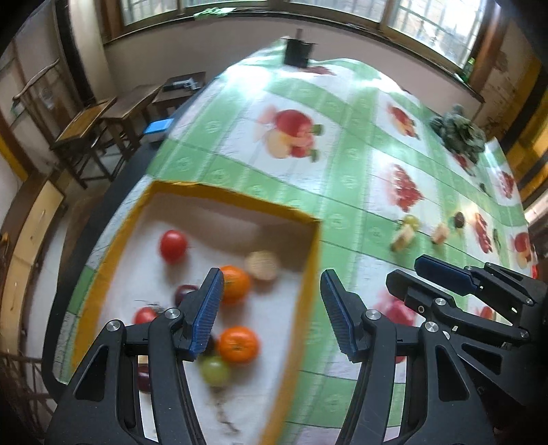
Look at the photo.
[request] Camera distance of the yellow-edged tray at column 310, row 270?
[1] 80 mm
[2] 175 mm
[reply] 2
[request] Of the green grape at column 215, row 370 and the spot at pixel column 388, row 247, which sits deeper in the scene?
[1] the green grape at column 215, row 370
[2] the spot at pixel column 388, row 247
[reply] 2
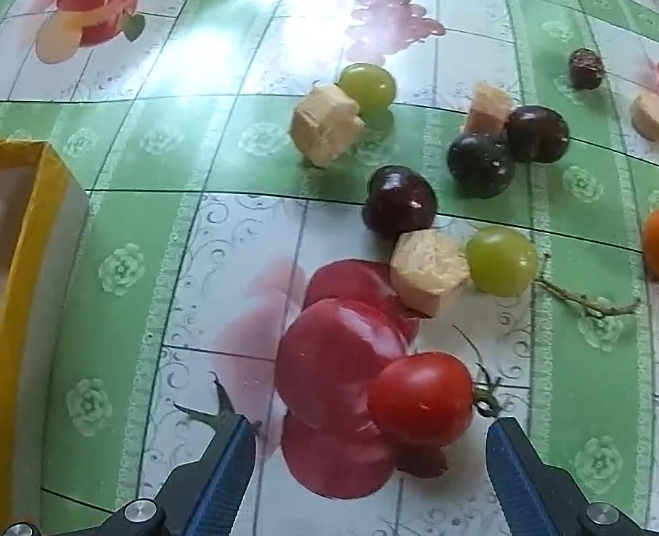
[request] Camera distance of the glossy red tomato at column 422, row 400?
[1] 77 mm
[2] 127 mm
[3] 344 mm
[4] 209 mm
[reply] 2
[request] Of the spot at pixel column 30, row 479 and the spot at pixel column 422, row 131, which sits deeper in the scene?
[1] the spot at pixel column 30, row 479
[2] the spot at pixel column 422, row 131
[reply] 2
